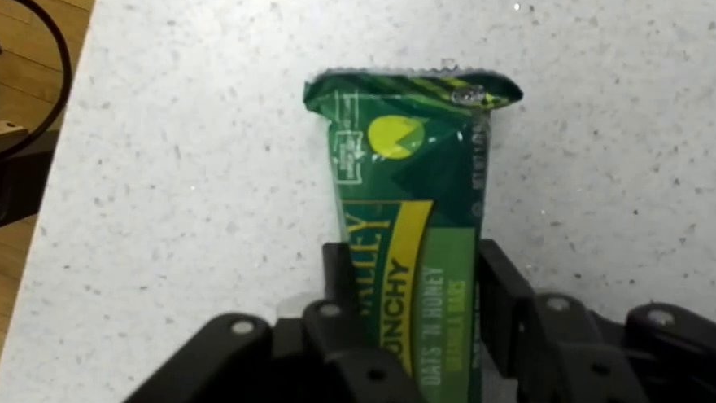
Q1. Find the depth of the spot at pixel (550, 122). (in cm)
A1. Close to 17.8 centimeters.

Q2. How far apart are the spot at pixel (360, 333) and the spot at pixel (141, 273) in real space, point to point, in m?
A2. Close to 0.100 meters.

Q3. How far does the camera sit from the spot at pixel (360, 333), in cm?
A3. Around 11.6 centimeters.

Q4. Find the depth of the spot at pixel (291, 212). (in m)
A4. Close to 0.183 meters.

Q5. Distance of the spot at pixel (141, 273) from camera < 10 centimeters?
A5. No.

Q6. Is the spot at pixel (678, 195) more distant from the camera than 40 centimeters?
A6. No.

